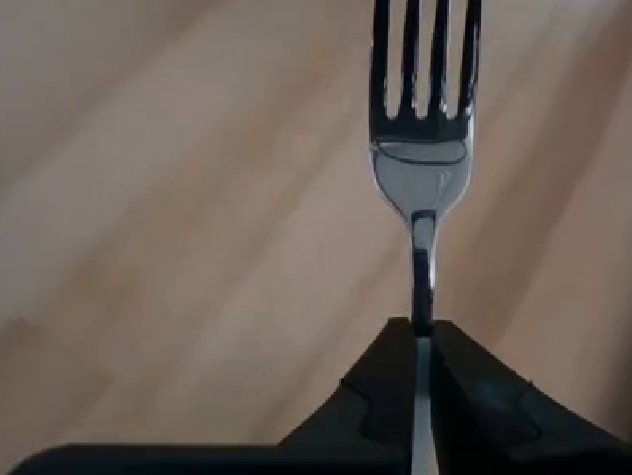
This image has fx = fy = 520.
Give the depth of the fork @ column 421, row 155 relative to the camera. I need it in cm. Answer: 10.5 cm
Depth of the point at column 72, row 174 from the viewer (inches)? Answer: 5.6 in
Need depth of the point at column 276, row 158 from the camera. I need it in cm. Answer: 16.3 cm
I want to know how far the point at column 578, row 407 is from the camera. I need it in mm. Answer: 183 mm
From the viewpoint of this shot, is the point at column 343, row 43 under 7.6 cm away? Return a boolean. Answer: false
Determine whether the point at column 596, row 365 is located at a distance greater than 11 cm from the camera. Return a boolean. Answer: true
